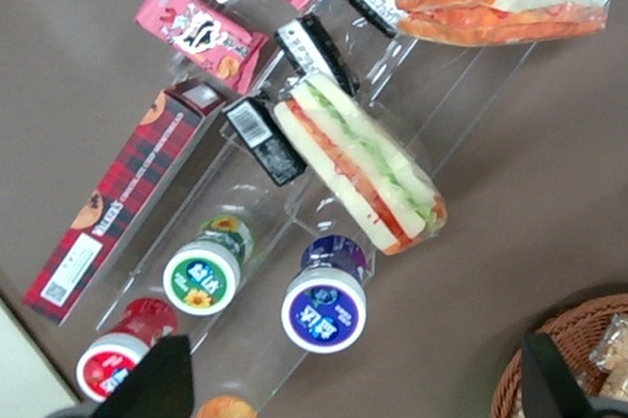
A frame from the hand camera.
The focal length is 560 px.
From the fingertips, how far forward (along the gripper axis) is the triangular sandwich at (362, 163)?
20.8 centimeters
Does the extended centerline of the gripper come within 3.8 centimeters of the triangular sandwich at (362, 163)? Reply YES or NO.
YES
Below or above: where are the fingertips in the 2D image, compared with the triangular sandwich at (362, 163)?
below
